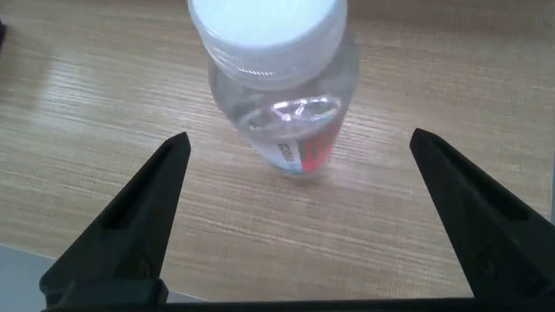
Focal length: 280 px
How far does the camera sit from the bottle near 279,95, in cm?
8.3 centimetres

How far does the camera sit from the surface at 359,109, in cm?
25.9 centimetres

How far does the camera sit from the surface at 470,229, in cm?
8.4 centimetres

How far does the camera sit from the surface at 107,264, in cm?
6.6 centimetres

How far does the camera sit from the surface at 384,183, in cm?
24.3 centimetres

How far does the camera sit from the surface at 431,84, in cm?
25.6 centimetres

